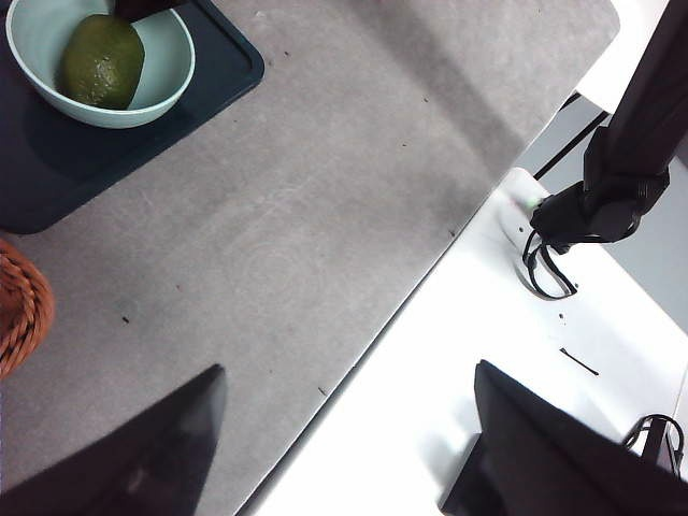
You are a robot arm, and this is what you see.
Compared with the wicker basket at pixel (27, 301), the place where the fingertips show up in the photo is lower.
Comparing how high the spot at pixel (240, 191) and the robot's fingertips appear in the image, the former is higher.
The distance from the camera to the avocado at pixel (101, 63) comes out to 35 cm.
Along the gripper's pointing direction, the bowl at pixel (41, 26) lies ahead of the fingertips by 28 cm.
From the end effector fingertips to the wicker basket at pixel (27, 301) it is 24 cm.
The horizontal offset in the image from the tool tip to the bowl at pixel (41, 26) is 23 cm to the left.
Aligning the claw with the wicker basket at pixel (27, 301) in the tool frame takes 18 cm to the left and 5 cm down.
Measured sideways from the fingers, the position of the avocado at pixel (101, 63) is 18 cm to the left.
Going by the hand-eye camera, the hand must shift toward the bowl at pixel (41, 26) up.
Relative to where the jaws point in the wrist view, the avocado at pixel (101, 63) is 8 cm up.
